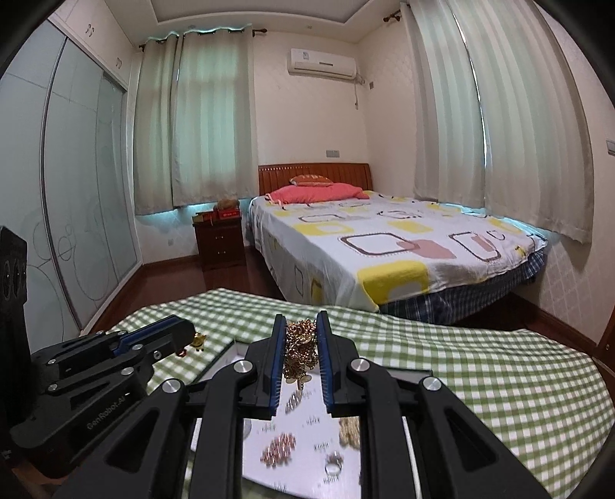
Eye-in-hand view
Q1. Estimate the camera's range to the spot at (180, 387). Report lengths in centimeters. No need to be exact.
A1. It's about 6 centimeters away.

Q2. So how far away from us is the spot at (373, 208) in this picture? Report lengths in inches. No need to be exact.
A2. Somewhere near 59 inches.

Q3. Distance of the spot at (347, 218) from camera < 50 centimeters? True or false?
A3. false

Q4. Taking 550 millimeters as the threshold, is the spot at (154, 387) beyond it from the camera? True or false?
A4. false

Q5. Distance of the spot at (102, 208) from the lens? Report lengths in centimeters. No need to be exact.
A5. I'd estimate 142 centimeters.

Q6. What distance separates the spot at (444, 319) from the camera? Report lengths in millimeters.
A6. It's roughly 623 millimeters from the lens.

